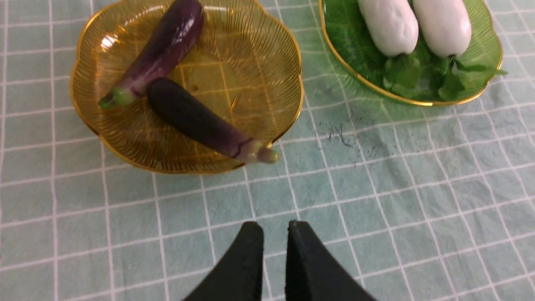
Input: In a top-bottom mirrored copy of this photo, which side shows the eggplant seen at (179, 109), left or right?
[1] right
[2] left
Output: 2
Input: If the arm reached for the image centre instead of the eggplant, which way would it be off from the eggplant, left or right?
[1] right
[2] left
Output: 1
